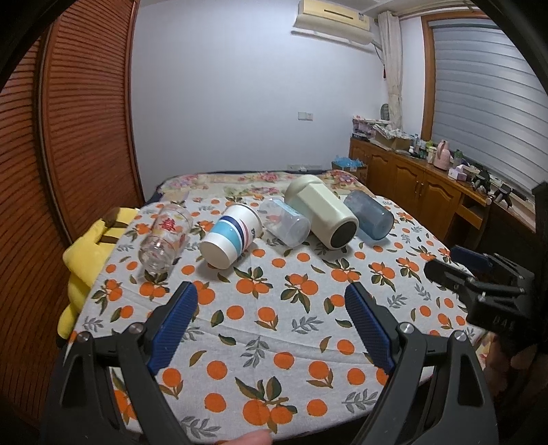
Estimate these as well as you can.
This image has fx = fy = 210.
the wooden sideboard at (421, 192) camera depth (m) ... 1.325
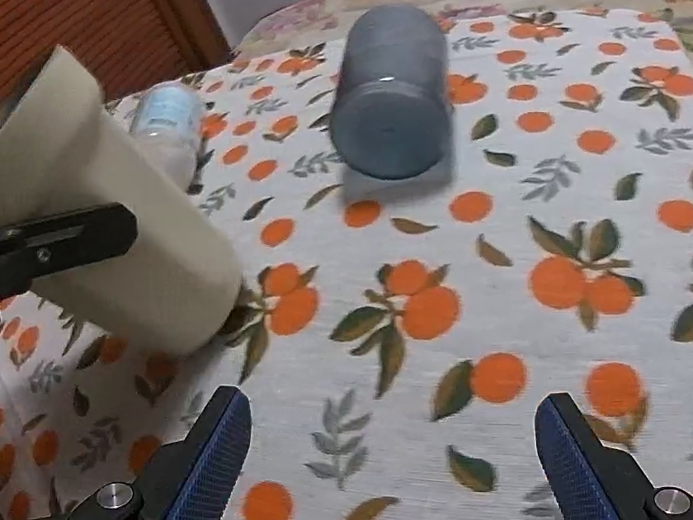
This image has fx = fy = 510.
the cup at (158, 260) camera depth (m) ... 0.184
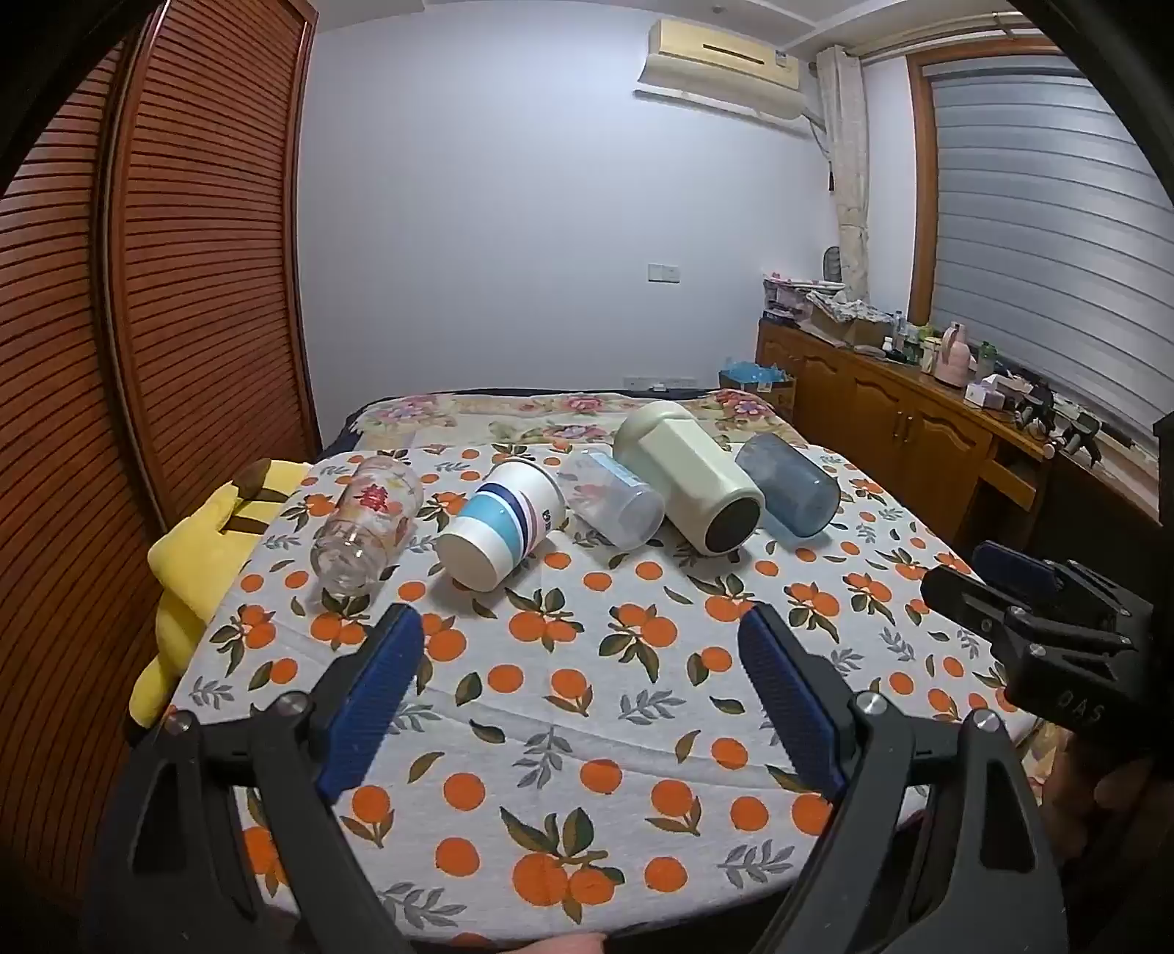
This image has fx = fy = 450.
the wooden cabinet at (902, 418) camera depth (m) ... 1.354
